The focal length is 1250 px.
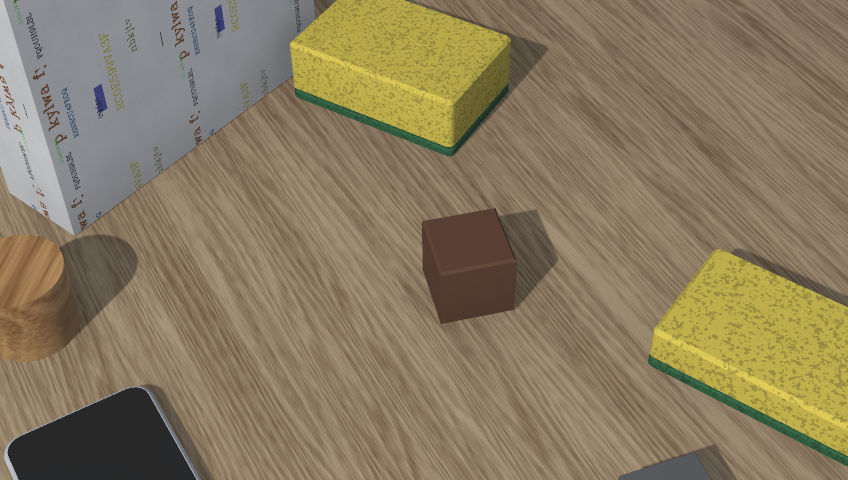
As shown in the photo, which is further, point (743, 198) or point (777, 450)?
point (743, 198)

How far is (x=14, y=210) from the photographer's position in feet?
2.266

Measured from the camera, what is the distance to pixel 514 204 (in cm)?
69.0

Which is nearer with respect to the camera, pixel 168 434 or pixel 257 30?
pixel 168 434

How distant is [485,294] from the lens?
2.037 ft

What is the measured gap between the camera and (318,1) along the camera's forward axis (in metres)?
0.824

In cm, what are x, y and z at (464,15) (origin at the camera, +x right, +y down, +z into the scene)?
(2.6, -14.5, 81.1)

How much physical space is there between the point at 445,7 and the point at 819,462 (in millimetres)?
390

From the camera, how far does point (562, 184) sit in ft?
2.298

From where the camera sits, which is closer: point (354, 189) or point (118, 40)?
point (118, 40)

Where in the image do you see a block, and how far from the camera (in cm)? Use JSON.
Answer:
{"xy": [468, 265], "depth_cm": 60.6}

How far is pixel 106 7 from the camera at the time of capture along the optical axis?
619 millimetres

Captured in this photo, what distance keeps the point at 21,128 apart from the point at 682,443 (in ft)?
1.186

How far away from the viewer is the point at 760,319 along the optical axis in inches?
23.46

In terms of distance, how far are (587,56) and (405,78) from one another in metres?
0.139

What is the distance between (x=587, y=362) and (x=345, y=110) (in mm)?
224

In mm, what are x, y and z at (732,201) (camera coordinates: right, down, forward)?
(170, -21, 689)

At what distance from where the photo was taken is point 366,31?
28.86 inches
